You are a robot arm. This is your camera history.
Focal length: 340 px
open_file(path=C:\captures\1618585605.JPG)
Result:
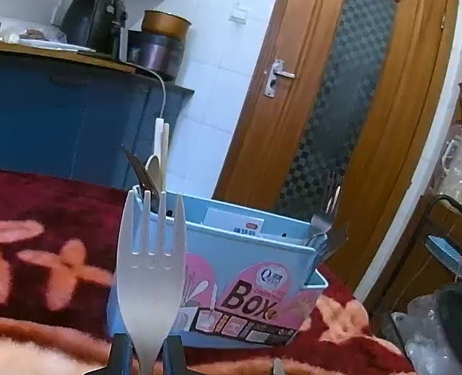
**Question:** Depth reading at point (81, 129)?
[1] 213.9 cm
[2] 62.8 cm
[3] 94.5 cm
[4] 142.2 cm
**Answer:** 3

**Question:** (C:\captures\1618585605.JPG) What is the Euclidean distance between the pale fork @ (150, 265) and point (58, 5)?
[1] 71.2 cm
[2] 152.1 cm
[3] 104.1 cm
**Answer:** 2

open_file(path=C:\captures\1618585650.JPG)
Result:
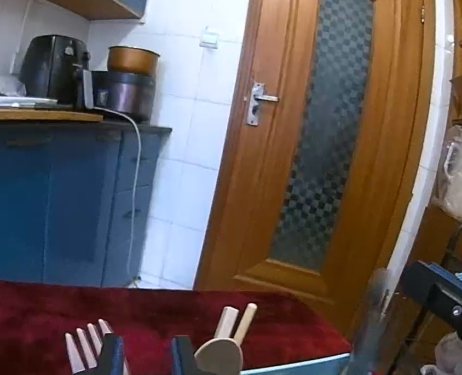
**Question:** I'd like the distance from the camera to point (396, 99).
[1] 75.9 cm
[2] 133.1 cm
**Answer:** 2

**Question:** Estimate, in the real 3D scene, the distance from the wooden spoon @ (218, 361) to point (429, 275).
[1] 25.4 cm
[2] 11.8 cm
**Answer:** 2

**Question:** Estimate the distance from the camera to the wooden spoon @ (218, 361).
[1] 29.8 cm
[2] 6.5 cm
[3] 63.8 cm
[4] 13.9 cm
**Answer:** 4

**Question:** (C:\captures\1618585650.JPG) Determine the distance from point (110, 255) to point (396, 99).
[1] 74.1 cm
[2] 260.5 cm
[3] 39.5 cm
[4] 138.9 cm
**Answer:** 4

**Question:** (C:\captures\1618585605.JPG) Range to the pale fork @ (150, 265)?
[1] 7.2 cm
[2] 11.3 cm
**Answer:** 2

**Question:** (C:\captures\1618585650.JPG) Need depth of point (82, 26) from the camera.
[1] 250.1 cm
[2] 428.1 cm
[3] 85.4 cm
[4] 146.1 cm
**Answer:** 4

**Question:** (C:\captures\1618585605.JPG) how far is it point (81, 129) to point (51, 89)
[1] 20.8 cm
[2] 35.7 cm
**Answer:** 1

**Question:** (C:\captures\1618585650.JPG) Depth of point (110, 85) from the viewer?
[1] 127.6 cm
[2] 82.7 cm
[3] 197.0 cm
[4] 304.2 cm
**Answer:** 1

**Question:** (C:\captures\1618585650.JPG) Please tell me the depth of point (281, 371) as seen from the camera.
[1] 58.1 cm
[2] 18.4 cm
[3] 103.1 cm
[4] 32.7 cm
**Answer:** 2

